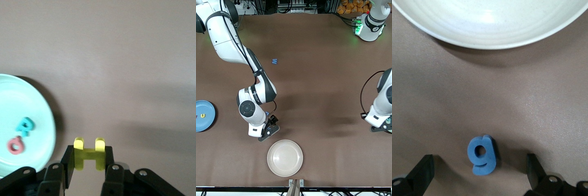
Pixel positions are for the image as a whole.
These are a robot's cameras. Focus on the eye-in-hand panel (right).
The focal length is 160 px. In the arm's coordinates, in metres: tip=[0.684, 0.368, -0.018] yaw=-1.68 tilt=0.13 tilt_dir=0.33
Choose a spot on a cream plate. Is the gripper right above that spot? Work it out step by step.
Cream plate: pixel (490, 24)
Spot straight below the gripper: (480, 156)
Offset right in the image ≈ 0.012 m
Offset up in the image ≈ 0.125 m
Image right, in the arm's axes = (cos(yaw), sin(yaw)) = (cos(-1.68), sin(-1.68)) = (-0.109, -0.994)
Image up, in the arm's axes = (-sin(yaw), cos(yaw)) = (0.994, -0.109)
Move = offset right × image right + offset up × image up = 0.012 × (-0.109, -0.994) + 0.125 × (0.994, -0.109) = (0.123, -0.026) m
Target = tip + move = (0.684, 0.368) + (0.123, -0.026) = (0.807, 0.342) m
Distance to move = √(0.123² + (-0.026)²) = 0.126 m
Lined up (within 0.02 m)? 0.126 ≥ 0.02, so no
